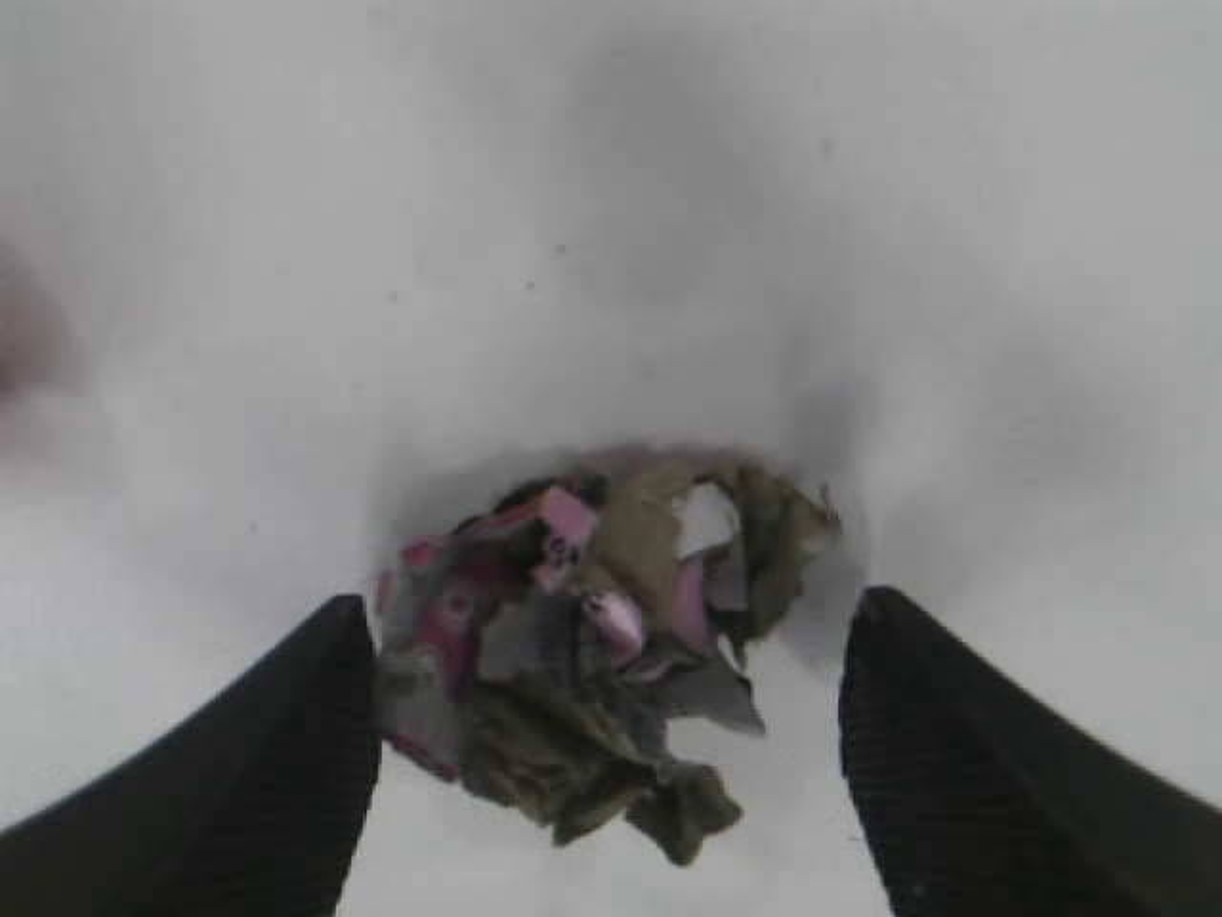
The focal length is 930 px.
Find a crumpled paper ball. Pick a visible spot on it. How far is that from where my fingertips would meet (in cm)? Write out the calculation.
Where the fingertips would meet: pixel (605, 619), depth ~ 12.1 cm
Crumpled paper ball: pixel (592, 650), depth ~ 10.6 cm
Ahead = object depth - fingertip depth = 10.6 - 12.1 = -1.5 cm
Right of the fingertips ~ -0.1 cm
Down from the fingertips ~ 0.0 cm
Distance = sqrt(ahead**2 + right**2 + down**2) = sqrt((-1.5)**2 + (-0.1)**2 + 0.0**2) = 1.5 cm
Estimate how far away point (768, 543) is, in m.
0.107
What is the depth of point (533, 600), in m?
0.105
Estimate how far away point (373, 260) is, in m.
0.103
